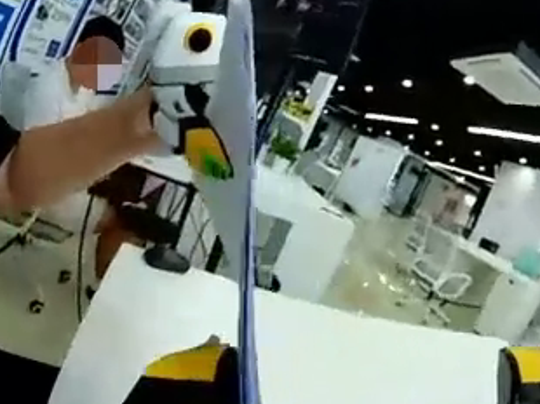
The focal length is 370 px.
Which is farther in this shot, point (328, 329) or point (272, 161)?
point (272, 161)

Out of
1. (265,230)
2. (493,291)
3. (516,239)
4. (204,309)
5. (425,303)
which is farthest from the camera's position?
(516,239)

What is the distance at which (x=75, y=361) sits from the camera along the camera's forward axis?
382mm

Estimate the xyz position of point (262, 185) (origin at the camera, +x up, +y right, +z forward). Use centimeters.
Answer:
(10.5, -5.2, 236.6)

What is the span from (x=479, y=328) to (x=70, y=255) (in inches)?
144.69

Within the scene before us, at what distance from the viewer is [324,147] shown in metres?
5.20

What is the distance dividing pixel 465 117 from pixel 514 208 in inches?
65.10

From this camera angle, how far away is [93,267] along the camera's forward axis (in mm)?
1822

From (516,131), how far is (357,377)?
16.646 ft

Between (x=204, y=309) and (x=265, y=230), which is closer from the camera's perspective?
(x=204, y=309)

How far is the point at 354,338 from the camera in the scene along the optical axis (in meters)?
0.75

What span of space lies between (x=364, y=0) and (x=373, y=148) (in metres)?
2.35

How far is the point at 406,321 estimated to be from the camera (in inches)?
121.11

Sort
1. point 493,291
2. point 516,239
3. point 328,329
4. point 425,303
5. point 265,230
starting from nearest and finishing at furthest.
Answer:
point 328,329 < point 265,230 < point 493,291 < point 425,303 < point 516,239

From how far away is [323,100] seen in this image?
3684 millimetres

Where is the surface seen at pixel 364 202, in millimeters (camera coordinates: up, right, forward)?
(-8, 725, 2749)

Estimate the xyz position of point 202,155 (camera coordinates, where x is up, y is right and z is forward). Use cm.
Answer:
(3.3, -5.0, 26.3)

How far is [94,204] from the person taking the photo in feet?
4.76

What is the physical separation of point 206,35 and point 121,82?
4388mm

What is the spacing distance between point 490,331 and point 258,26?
357.7cm

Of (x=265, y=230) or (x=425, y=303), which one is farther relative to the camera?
(x=425, y=303)

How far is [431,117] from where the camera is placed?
494.3 centimetres

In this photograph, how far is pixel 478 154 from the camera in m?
4.95
